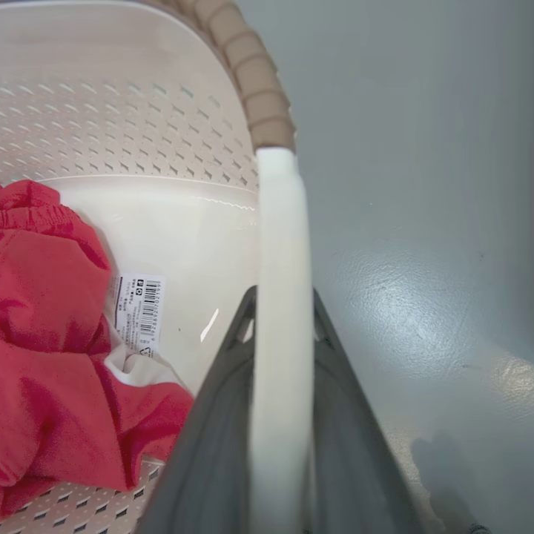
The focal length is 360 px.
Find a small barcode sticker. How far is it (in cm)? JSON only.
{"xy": [138, 308], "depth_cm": 24.0}
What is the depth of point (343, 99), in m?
0.377
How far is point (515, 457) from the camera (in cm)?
30.5
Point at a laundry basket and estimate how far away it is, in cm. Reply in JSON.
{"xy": [105, 99], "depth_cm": 17.9}
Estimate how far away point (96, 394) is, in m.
0.190
